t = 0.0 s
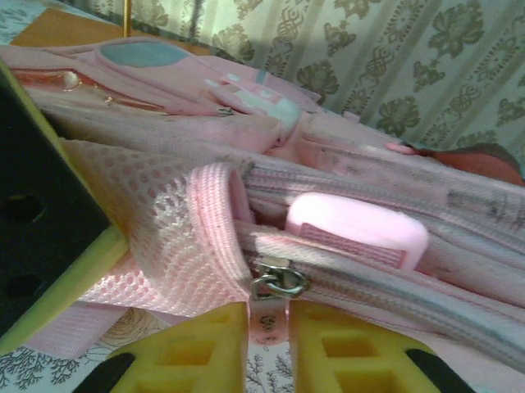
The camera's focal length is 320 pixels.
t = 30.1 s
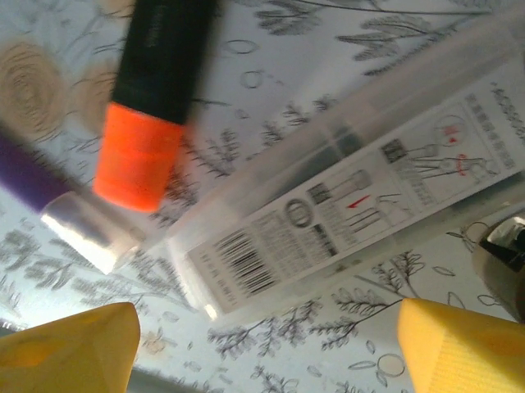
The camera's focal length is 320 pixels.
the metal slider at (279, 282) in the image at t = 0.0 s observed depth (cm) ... 7.9
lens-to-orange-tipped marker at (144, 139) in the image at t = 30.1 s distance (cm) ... 10.3
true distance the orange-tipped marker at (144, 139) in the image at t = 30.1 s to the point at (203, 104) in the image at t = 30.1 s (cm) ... 2.4
